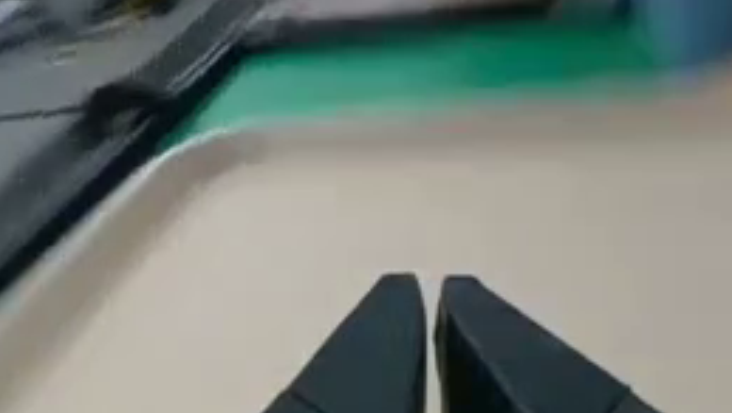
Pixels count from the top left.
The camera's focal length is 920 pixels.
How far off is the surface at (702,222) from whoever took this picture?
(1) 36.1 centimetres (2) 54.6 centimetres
(1) 36.1 centimetres
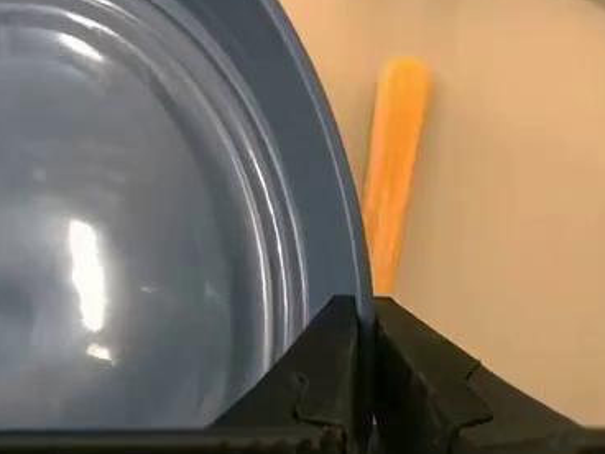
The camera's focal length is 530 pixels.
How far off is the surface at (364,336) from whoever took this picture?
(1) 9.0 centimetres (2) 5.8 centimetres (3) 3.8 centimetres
(1) 9.0 centimetres
